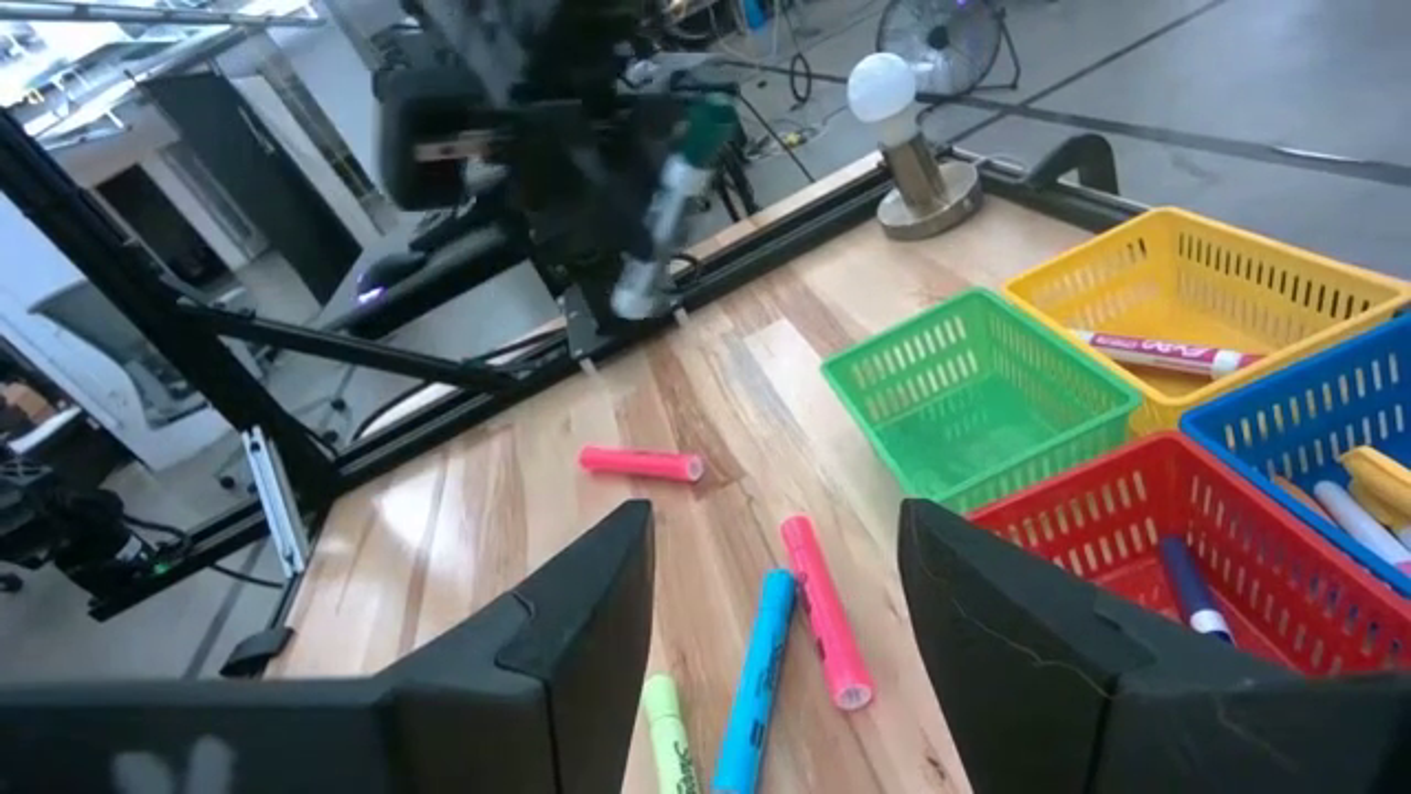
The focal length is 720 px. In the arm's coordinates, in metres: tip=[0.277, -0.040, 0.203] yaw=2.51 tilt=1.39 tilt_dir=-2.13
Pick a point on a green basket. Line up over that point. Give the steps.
Green basket: pixel (982, 404)
Where the gripper would land: below the picture
Offset right in the picture ≈ 0.087 m
Offset up in the picture ≈ 0.291 m
Picture right, in the arm's axes = (cos(yaw), sin(yaw)) = (cos(2.51), sin(2.51)) = (-0.807, 0.590)
Picture up, in the arm's axes = (-sin(yaw), cos(yaw)) = (-0.590, -0.807)
Move = offset right · picture right + offset up · picture up = 0.087 · (-0.807, 0.590) + 0.291 · (-0.590, -0.807) = (-0.242, -0.184) m
Target = tip + move = (0.277, -0.040) + (-0.242, -0.184) = (0.035, -0.224) m
Distance to move = √((-0.242)² + (-0.184)²) = 0.304 m
Lined up before the move (within 0.02 m)? 0.304 ≥ 0.02, so no
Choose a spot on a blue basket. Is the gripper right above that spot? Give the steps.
Blue basket: pixel (1330, 404)
Where the gripper would land: below the picture
Offset right in the picture ≈ 0.202 m
Offset up in the picture ≈ 0.170 m
Picture right, in the arm's axes = (cos(yaw), sin(yaw)) = (cos(2.51), sin(2.51)) = (-0.807, 0.590)
Picture up, in the arm's axes = (-sin(yaw), cos(yaw)) = (-0.590, -0.807)
Move = offset right · picture right + offset up · picture up = 0.202 · (-0.807, 0.590) + 0.170 · (-0.590, -0.807) = (-0.263, -0.018) m
Target = tip + move = (0.277, -0.040) + (-0.263, -0.018) = (0.014, -0.058) m
Distance to move = √((-0.263)² + (-0.018)²) = 0.264 m
Lined up (within 0.02 m)? 0.264 ≥ 0.02, so no
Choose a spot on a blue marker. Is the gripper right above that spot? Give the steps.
Blue marker: pixel (741, 750)
Where the gripper would land: below the picture
Offset right in the picture ≈ -0.078 m
Offset up in the picture ≈ 0.100 m
Picture right, in the arm's axes = (cos(yaw), sin(yaw)) = (cos(2.51), sin(2.51)) = (-0.807, 0.590)
Picture up, in the arm's axes = (-sin(yaw), cos(yaw)) = (-0.590, -0.807)
Move = offset right · picture right + offset up · picture up = -0.078 · (-0.807, 0.590) + 0.100 · (-0.590, -0.807) = (0.004, -0.127) m
Target = tip + move = (0.277, -0.040) + (0.004, -0.127) = (0.281, -0.167) m
Distance to move = √(0.004² + (-0.127)²) = 0.127 m
Lined up (within 0.02 m)? 0.127 ≥ 0.02, so no
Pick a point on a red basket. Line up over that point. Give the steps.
Red basket: pixel (1315, 616)
Where the gripper would land: below the picture
Offset right in the picture ≈ 0.141 m
Offset up in the picture ≈ 0.086 m
Picture right, in the arm's axes = (cos(yaw), sin(yaw)) = (cos(2.51), sin(2.51)) = (-0.807, 0.590)
Picture up, in the arm's axes = (-sin(yaw), cos(yaw)) = (-0.590, -0.807)
Move = offset right · picture right + offset up · picture up = 0.141 · (-0.807, 0.590) + 0.086 · (-0.590, -0.807) = (-0.165, 0.014) m
Target = tip + move = (0.277, -0.040) + (-0.165, 0.014) = (0.112, -0.026) m
Distance to move = √((-0.165)² + 0.014²) = 0.166 m
Lined up before the move (within 0.02 m)? 0.166 ≥ 0.02, so no
